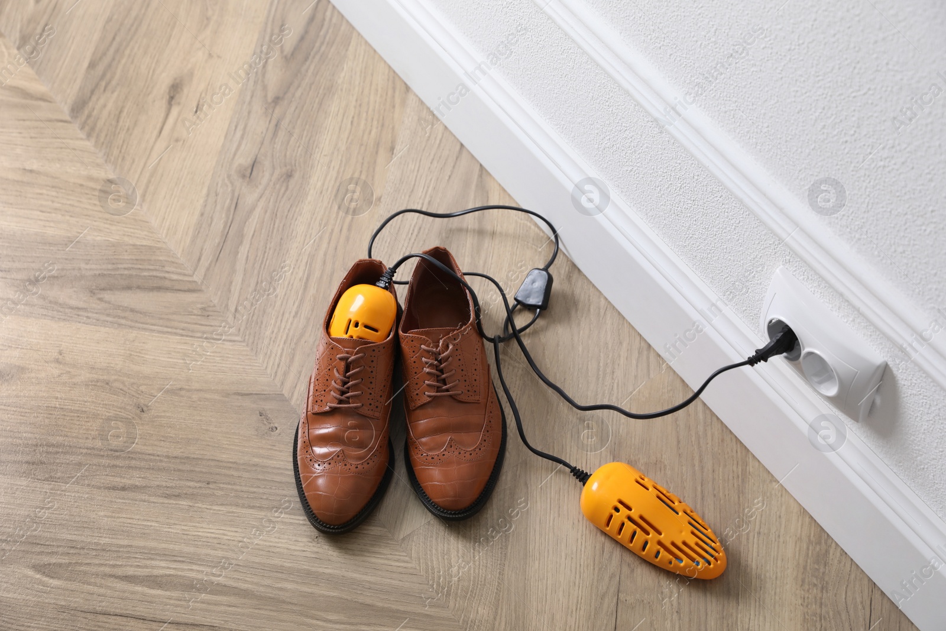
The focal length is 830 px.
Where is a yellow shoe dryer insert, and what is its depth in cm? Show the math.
Position in the image: (651, 521)
Edge pixels: (589, 478), (725, 569)
Apparent span = √((725 - 589)² + (569 - 478)²) = 164 px
Actual span ≈ 16.3 cm
Distance = focal length × actual span / apparent span = 830 × 16.3 / 164 = 82.5 cm
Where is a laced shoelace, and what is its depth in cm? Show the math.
Position in the image: (346, 382)
Edge pixels: (342, 407), (352, 355)
Apparent span = √((352 - 342)² + (407 - 355)²) = 53 px
Actual span ≈ 5.4 cm
Distance = focal length × actual span / apparent span = 830 × 5.4 / 53 = 84.6 cm
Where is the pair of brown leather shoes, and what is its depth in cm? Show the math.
Position in the image: (430, 407)
Edge pixels: (344, 531), (455, 262)
Apparent span = √((455 - 344)² + (531 - 262)²) = 291 px
Actual span ≈ 30.1 cm
Distance = focal length × actual span / apparent span = 830 × 30.1 / 291 = 85.9 cm
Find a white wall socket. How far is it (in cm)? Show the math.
Position in the image: (824, 346)
Edge pixels: (773, 276), (870, 411)
Apparent span = √((870 - 773)² + (411 - 276)²) = 166 px
Actual span ≈ 14.3 cm
Distance = focal length × actual span / apparent span = 830 × 14.3 / 166 = 71.5 cm
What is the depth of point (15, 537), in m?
0.865
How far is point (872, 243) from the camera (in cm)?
66.3
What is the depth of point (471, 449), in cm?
85.9
